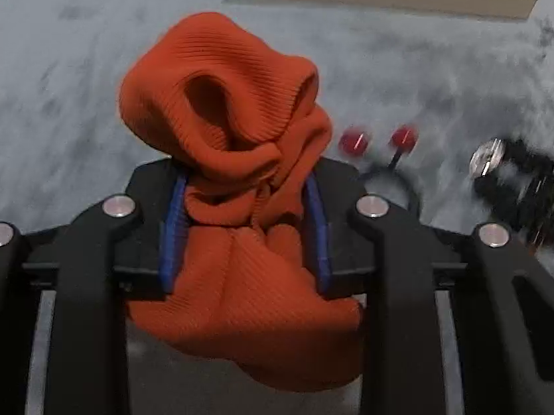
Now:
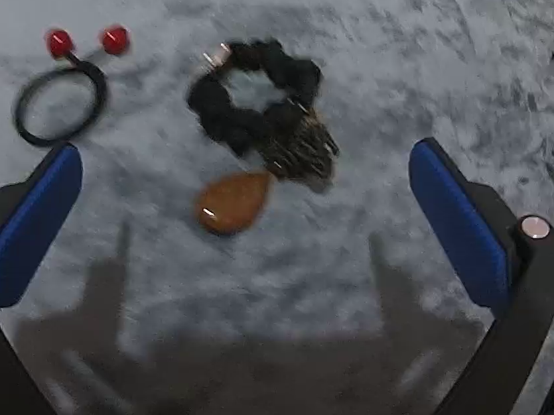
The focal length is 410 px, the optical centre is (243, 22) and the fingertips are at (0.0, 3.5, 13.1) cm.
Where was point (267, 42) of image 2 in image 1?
[515, 139]
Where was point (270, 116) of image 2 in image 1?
[529, 199]
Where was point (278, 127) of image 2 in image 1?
[536, 208]
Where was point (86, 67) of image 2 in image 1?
[393, 167]
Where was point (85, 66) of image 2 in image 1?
[391, 166]
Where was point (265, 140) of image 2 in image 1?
[529, 217]
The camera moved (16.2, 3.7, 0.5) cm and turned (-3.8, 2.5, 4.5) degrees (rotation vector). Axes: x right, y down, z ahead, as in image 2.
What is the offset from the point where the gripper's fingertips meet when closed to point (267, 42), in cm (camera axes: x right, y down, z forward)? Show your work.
Same point in image 1: (515, 139)
Lens distortion: too large to triangulate
Depth ≈ 22.2 cm
Right of the camera = (x - centre x) × depth / focal length = (267 - 243) × 22.2 / 410 = 1.3 cm
Down from the camera = (y - centre y) × depth / focal length = (42 - 22) × 22.2 / 410 = 1.1 cm
Offset = (right, down, depth) - fingertips = (1.3, 1.1, 22.2) - (0.0, 3.5, 13.1) = (1.3, -2.4, 9.1) cm
Would closing now pinch that exact spot? no
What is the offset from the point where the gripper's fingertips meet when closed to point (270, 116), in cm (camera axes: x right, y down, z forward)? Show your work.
Same point in image 1: (529, 199)
Lens distortion: too large to triangulate
Depth ≈ 18.4 cm
Right of the camera = (x - centre x) × depth / focal length = (270 - 243) × 18.4 / 410 = 1.2 cm
Down from the camera = (y - centre y) × depth / focal length = (116 - 22) × 18.4 / 410 = 4.2 cm
Offset = (right, down, depth) - fingertips = (1.2, 4.2, 18.4) - (0.0, 3.5, 13.1) = (1.2, 0.7, 5.3) cm
Would closing now pinch that exact spot? no
